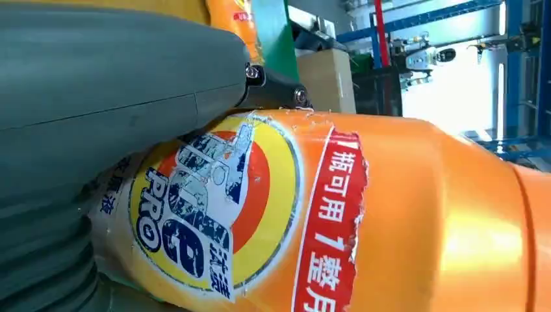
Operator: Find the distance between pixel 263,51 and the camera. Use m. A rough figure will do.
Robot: 0.62 meters
